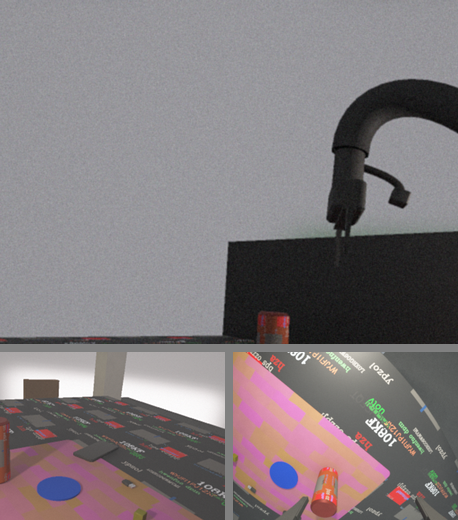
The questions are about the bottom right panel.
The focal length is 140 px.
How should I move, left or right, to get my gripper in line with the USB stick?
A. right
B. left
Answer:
B
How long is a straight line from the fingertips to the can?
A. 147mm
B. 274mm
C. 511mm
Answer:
A
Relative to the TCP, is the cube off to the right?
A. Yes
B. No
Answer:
B
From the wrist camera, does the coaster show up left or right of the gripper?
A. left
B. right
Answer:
A
